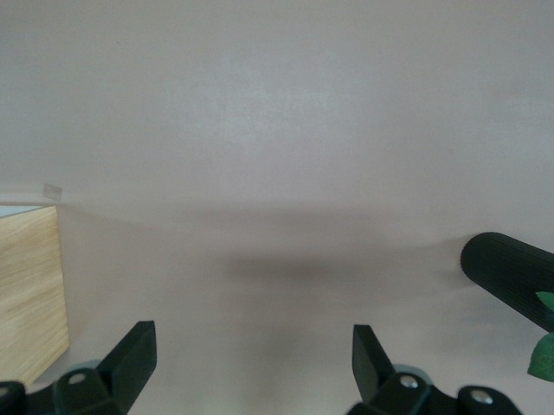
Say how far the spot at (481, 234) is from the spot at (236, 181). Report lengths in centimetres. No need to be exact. 42 centimeters
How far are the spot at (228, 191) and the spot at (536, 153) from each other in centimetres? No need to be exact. 51 centimeters
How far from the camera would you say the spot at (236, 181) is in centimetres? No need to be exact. 55 centimeters
